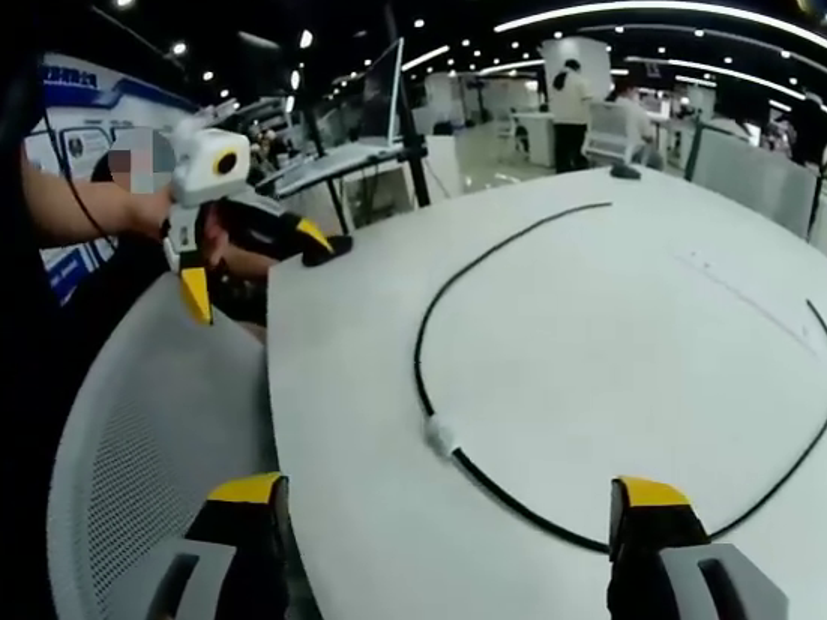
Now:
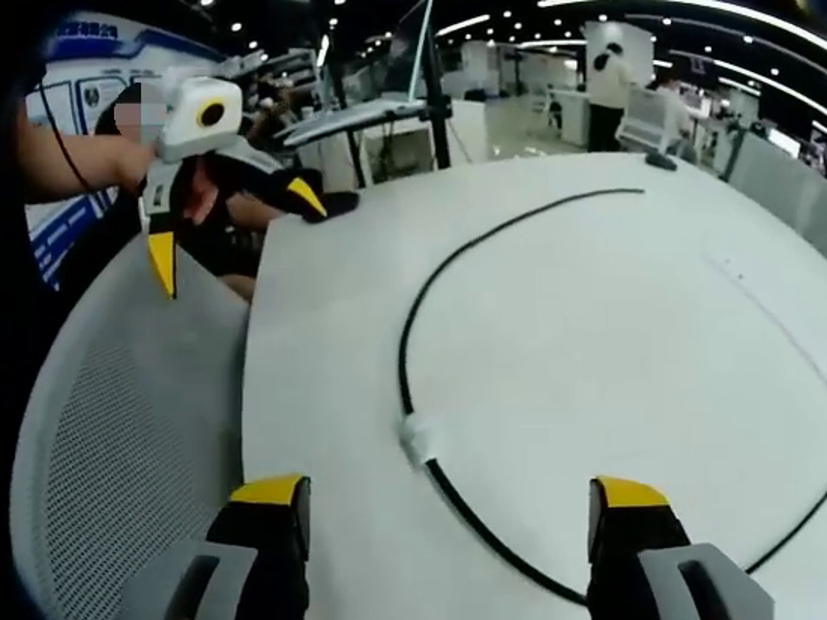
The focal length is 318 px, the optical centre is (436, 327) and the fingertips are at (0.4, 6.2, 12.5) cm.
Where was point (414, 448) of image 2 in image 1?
[441, 442]
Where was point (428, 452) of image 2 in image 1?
[453, 443]
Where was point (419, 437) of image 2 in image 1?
[443, 432]
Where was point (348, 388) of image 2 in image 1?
[373, 401]
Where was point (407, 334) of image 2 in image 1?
[419, 351]
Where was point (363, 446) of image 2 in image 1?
[394, 447]
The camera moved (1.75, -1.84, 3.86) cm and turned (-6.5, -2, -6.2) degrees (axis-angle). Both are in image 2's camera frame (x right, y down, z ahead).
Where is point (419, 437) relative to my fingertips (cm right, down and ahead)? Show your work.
In image 1: (443, 432)
Lens distortion: small
Corrected for the turn = (443, 432) rotated by (6.5, 2, 6.2) degrees = (445, 394)
Parallax in y = 394 - 437 = -43 px
Pixels from centre = 394 - 327 = 67 px
Depth = (focal length · move down - pixels from centre · move ahead) / parallax = (318 · (-1.84) - 67 · 3.86) / (-43) = (-585.12 - 258.62) / (-43) = -843.74 / (-43) = 19.6 cm
Right of the camera ≈ -1.1 cm
Down from the camera ≈ 7.1 cm
Offset = (right, down, depth) - fingertips = (-1.1, 7.1, 19.6) - (0.4, 6.2, 12.5) = (-1.5, 0.9, 7.1) cm
Between the fingers? no
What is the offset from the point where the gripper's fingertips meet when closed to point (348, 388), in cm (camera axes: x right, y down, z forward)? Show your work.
In image 1: (373, 401)
Lens distortion: small
Corrected for the turn = (373, 401) rotated by (6.5, 2, 6.2) degrees = (380, 357)
Parallax in x = 380 - 348 = 32 px
Pixels from centre = 380 - 436 = -56 px
Depth = (focal length · move right - pixels from centre · move ahead) / parallax = (318 · 1.75 - (-56) · 3.86) / 32 = (556.5 - (-216.16)) / 32 = 772.66 / 32 = 24.1 cm
Right of the camera ≈ -6.9 cm
Down from the camera ≈ 4.8 cm
Offset = (right, down, depth) - fingertips = (-6.9, 4.8, 24.1) - (0.4, 6.2, 12.5) = (-7.3, -1.4, 11.6) cm
Between the fingers? no
